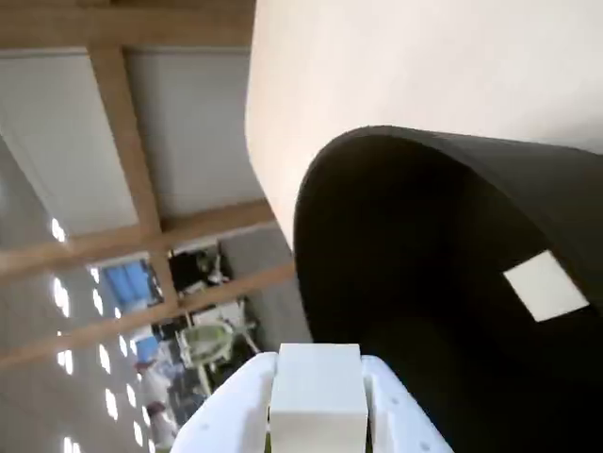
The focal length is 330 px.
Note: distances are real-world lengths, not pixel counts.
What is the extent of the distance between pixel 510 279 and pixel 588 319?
0.112 feet

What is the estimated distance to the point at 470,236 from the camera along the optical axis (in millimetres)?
176

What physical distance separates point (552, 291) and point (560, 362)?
0.035m

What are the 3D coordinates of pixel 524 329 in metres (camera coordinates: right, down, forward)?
(0.124, 0.041, 0.163)

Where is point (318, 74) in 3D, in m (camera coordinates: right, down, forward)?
(0.036, -0.142, 0.268)

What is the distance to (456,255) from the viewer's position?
0.609 ft

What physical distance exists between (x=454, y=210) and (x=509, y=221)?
26 millimetres

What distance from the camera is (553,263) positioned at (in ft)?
0.471

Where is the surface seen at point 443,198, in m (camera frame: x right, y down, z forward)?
(0.089, -0.026, 0.173)

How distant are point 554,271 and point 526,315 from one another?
28mm

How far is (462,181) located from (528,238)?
40mm

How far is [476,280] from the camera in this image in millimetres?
180

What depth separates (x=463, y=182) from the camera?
167 mm

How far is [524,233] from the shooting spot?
6.03 inches

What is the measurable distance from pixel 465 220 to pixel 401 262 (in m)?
0.039

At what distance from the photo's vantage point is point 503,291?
16.8 cm

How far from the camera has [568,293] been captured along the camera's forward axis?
141 mm

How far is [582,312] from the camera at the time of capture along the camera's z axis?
0.138m
